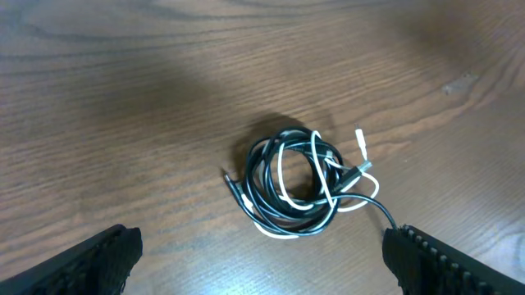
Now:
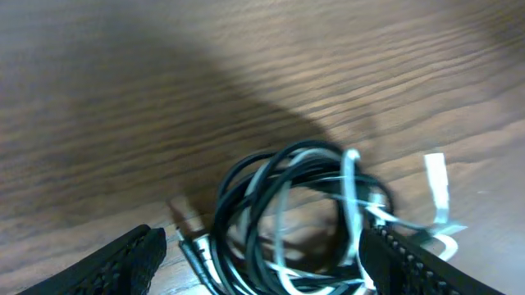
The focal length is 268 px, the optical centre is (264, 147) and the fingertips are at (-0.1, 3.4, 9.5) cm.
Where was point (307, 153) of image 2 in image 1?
[290, 132]
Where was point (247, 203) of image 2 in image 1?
[262, 158]
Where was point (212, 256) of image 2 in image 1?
[246, 191]
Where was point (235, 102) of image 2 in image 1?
[249, 110]
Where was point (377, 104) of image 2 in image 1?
[334, 109]
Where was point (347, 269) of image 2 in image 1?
[320, 195]
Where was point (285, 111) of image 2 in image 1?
[279, 114]
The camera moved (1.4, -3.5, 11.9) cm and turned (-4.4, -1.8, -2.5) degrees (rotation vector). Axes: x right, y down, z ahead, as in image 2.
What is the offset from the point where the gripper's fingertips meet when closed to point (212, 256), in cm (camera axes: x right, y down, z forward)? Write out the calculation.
In image 1: (246, 191)
Lens distortion: small
With the camera's turn undone = (246, 191) rotated by (4.4, 1.8, 2.5) degrees = (253, 169)
Shift in y = 169 - 256 = -87 px
Pixels from centre = 169 - 147 = 22 px
Depth = (focal length * move down - pixels from centre * move ahead) / shift = (268 * (-3.5) - 22 * 11.9) / (-87) = (-938 - 261.8) / (-87) = -1199.8 / (-87) = 13.8 cm
Right of the camera = (x - centre x) * depth / focal length = (212 - 264) * 13.8 / 268 = -2.7 cm
Down from the camera = (y - centre y) * depth / focal length = (256 - 147) * 13.8 / 268 = 5.6 cm
From the fingertips = (right, down, depth) - fingertips = (-2.7, 5.6, 13.8) - (-0.1, 3.4, 9.5) = (-2.6, 2.2, 4.3) cm
Between the fingers? no
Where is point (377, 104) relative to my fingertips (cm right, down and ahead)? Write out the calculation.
In image 1: (334, 109)
Lens distortion: small
With the camera's turn undone = (334, 109) rotated by (4.4, 1.8, 2.5) degrees = (346, 91)
Shift in x = 346 - 377 = -31 px
Pixels from centre = 346 - 264 = 82 px
Depth = (focal length * move right - pixels from centre * move ahead) / shift = (268 * 1.4 - 82 * 11.9) / (-31) = (375.2 - 975.8) / (-31) = -600.6 / (-31) = 19.4 cm
Right of the camera = (x - centre x) * depth / focal length = (377 - 264) * 19.4 / 268 = 8.2 cm
Down from the camera = (y - centre y) * depth / focal length = (104 - 147) * 19.4 / 268 = -3.1 cm
From the fingertips = (right, down, depth) - fingertips = (8.2, -3.1, 19.4) - (-0.1, 3.4, 9.5) = (8.3, -6.5, 9.9) cm
Between the fingers? no
